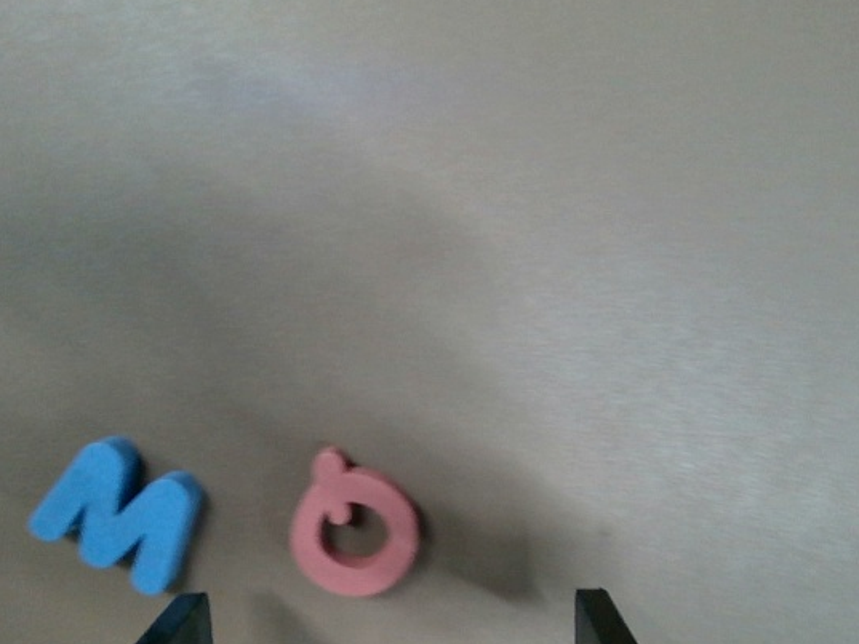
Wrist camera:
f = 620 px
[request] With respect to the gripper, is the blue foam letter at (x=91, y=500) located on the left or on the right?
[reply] left
